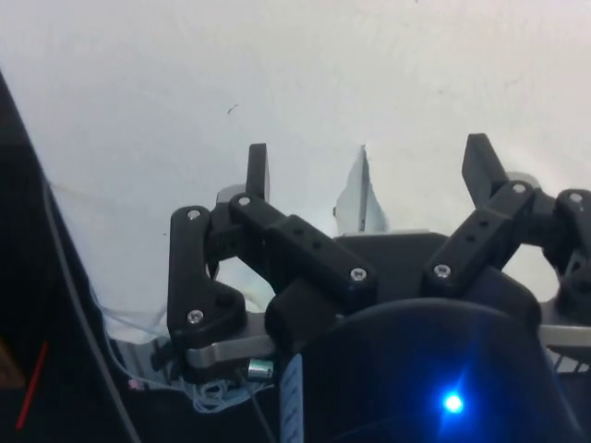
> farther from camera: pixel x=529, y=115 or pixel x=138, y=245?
pixel x=138, y=245
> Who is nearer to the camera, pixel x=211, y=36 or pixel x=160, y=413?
pixel x=211, y=36
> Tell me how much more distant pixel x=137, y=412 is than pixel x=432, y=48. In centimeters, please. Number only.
43.0
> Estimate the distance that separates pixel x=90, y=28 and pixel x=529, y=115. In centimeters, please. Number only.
46.9
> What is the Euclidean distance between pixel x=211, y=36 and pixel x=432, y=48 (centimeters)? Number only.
22.2
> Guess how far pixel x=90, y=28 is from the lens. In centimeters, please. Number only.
55.0
